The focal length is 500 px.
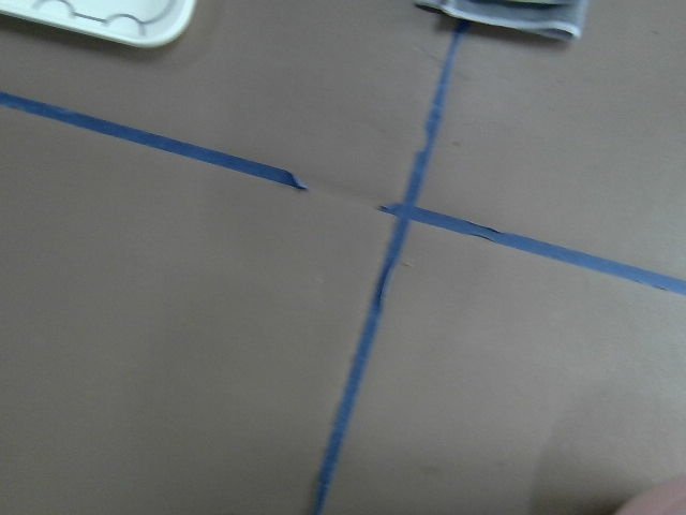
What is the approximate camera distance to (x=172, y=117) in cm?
36.3

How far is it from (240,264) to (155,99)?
137mm

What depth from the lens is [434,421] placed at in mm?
350

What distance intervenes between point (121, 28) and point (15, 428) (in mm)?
299

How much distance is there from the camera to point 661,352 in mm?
352

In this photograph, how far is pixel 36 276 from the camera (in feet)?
1.170

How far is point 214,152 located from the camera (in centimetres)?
36.2

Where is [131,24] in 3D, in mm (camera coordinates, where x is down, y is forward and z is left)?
(-171, 366, 157)

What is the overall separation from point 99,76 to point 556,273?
1.192 feet

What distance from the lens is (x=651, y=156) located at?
361 mm

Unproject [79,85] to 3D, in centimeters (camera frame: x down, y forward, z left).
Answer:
(-12.6, 36.5, 19.5)

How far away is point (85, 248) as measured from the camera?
0.358 meters

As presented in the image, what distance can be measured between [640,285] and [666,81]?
0.501ft

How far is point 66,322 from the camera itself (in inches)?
13.96

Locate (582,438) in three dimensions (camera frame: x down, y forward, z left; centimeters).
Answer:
(12.8, 34.8, -16.8)

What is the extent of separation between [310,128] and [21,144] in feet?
0.695

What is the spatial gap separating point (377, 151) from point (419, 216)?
5.6 centimetres

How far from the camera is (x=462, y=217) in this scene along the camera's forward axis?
1.176 feet
